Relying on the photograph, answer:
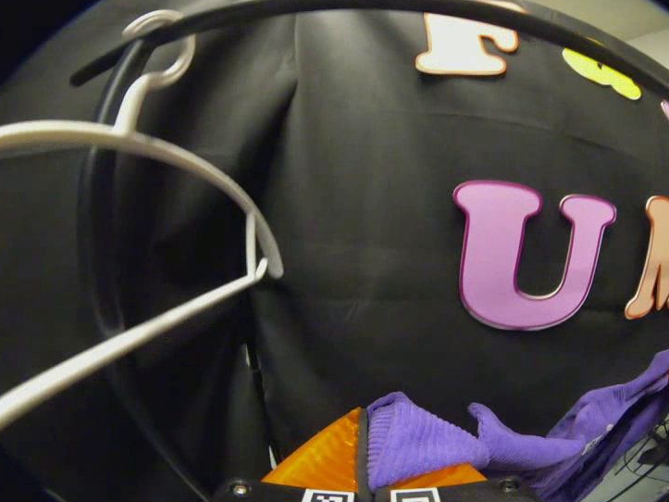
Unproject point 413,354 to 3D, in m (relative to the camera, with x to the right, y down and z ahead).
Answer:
(0.130, 0.196, 0.455)

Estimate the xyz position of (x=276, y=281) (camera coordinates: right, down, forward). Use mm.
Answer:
(-90, 51, 446)

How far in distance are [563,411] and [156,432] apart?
0.743 metres

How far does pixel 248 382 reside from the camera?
0.433m

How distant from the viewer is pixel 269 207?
44.3 centimetres

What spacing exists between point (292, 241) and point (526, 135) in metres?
0.450

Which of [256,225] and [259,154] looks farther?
[259,154]

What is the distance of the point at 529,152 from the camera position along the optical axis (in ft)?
1.330

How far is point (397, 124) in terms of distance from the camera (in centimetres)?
45.0

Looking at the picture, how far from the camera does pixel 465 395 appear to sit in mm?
446

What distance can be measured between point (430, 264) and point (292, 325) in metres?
0.248

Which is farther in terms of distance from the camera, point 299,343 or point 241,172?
point 299,343

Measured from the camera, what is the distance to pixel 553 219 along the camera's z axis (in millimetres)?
413

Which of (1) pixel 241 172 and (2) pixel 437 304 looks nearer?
(1) pixel 241 172

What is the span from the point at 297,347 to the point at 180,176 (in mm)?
339

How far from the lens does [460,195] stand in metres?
0.445

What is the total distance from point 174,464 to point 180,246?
317mm

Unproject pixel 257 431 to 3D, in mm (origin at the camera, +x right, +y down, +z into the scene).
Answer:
(-152, 359, 429)

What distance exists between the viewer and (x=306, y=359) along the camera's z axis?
1.507 ft

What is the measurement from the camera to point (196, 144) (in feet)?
1.012

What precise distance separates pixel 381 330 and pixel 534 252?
12.13 inches
